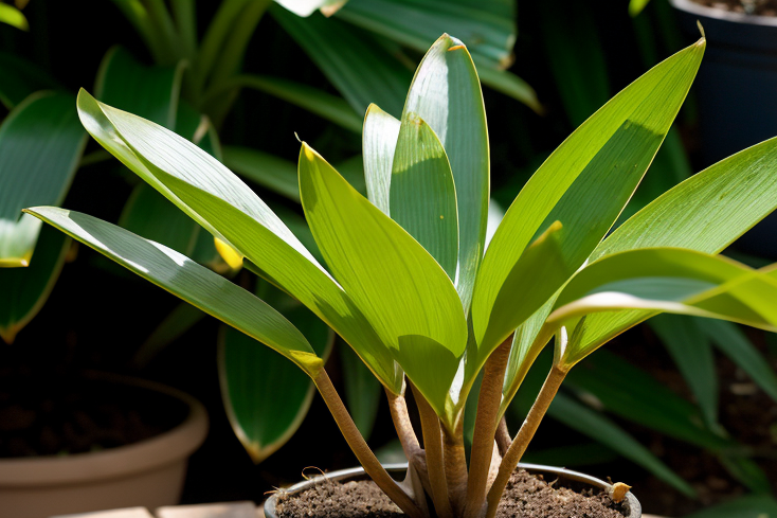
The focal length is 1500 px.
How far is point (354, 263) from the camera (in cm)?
63.9
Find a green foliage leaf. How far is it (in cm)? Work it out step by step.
Location: (386, 278)
Edge pixels: (302, 150), (452, 379)
Span in pixels = sqrt((452 - 302)^2 + (379 - 150)^2) = 274 px
True span: about 11.7 cm
Distance from the camera = focal length * true span / span in pixels = 1500 * 11.7 / 274 = 64.1 cm
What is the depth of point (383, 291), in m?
0.64
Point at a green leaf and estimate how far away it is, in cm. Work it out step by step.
Location: (585, 180)
Edge pixels: (471, 317), (703, 43)
Span in pixels = sqrt((703 - 471)^2 + (317 - 43)^2) = 359 px
True span: about 16.5 cm
Distance from the camera = focal length * true span / span in pixels = 1500 * 16.5 / 359 = 68.9 cm
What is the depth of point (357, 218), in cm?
61.9
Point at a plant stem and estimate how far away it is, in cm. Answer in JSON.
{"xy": [485, 429], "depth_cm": 70.9}
